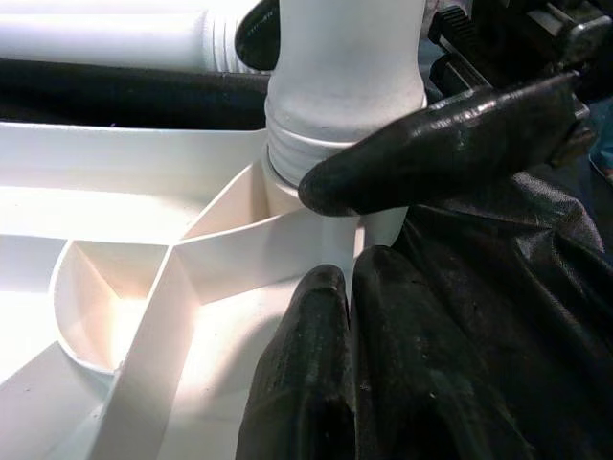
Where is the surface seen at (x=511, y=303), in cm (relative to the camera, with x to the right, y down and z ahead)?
(7.9, 3.0, 15.0)

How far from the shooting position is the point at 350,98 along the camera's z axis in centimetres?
9.8

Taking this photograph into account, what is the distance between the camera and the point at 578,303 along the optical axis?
16.0 centimetres

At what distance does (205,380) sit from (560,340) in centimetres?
13.7

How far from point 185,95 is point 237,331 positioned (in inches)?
5.37

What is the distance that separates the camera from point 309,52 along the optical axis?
3.66 inches

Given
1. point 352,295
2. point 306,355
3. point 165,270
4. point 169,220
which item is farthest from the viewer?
point 169,220

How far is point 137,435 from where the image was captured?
0.112 metres

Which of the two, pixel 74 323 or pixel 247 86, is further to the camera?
pixel 247 86

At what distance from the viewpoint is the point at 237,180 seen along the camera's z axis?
0.486 ft

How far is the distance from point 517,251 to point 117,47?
0.238m

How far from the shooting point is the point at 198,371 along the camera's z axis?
0.463 feet

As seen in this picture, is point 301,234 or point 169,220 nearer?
point 301,234

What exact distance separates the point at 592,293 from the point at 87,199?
0.808ft

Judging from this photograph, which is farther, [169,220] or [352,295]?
[169,220]

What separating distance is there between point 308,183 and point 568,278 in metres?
0.127

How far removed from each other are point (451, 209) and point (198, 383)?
12.8 centimetres

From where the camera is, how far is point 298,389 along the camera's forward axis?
0.056 metres

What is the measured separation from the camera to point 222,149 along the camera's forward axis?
0.182 meters

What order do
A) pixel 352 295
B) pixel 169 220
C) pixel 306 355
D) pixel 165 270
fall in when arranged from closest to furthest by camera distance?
1. pixel 306 355
2. pixel 352 295
3. pixel 165 270
4. pixel 169 220

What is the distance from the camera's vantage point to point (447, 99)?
0.302 feet

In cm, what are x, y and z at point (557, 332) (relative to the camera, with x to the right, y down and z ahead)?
(9.8, 4.1, 15.2)

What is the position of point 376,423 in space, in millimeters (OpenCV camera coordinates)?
(11, 31, 62)
